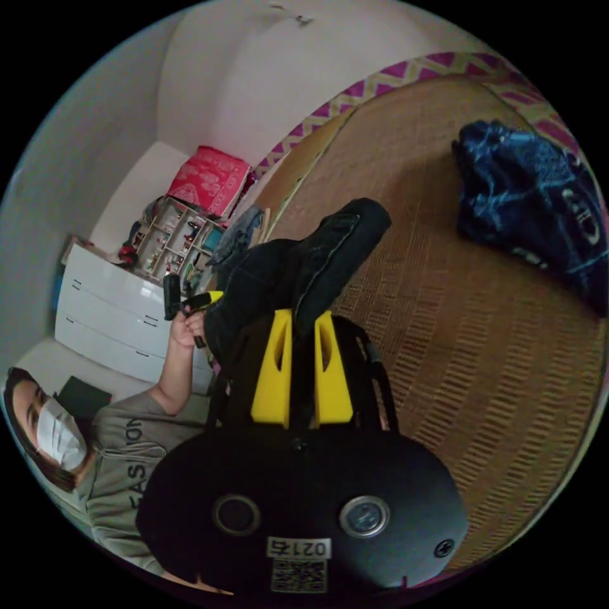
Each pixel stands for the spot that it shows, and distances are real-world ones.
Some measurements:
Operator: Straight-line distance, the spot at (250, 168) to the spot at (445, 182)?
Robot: 281.6 cm
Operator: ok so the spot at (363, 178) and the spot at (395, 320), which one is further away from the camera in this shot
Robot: the spot at (363, 178)
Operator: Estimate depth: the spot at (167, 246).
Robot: 212.4 cm
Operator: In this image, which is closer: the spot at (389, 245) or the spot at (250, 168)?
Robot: the spot at (389, 245)
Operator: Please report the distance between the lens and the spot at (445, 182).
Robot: 22.9 cm
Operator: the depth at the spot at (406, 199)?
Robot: 28.8 cm
